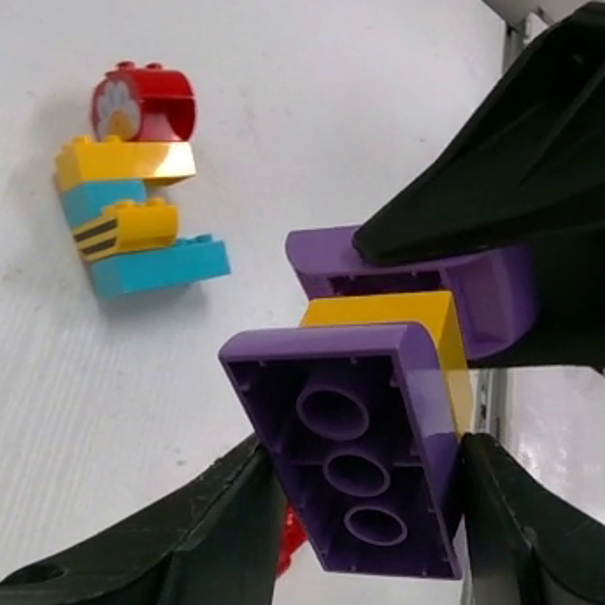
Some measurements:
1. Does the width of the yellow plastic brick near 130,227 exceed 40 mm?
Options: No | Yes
No
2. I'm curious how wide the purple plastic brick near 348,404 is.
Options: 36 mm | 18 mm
36 mm
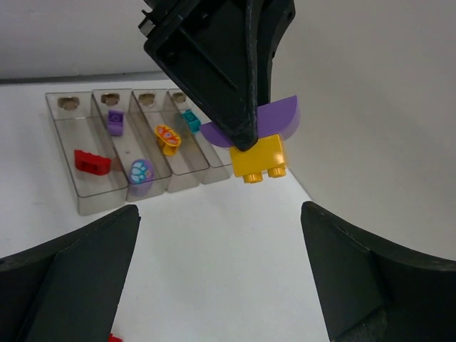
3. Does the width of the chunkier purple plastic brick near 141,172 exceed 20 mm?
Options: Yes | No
Yes
